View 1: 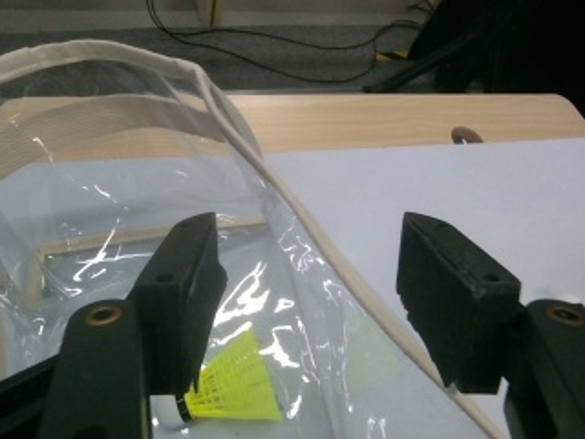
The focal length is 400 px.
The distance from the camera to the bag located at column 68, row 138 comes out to 238 millimetres.
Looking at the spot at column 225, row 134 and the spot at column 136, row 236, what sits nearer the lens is the spot at column 225, row 134.
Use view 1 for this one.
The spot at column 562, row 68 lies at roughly 1269 millimetres from the camera.
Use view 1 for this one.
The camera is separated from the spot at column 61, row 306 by 287 millimetres.
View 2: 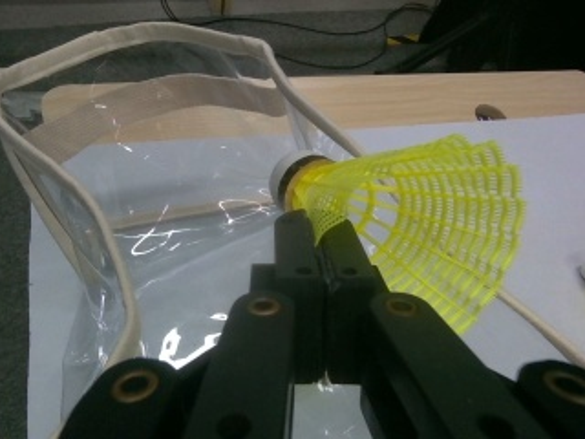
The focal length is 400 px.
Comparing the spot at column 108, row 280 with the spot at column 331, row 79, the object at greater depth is the spot at column 331, row 79.
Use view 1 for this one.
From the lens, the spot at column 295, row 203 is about 149 millimetres away.
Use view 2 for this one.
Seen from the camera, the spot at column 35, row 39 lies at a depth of 1268 millimetres.
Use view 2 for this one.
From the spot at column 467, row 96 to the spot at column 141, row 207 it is 465 millimetres.
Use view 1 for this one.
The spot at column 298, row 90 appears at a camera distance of 1493 millimetres.
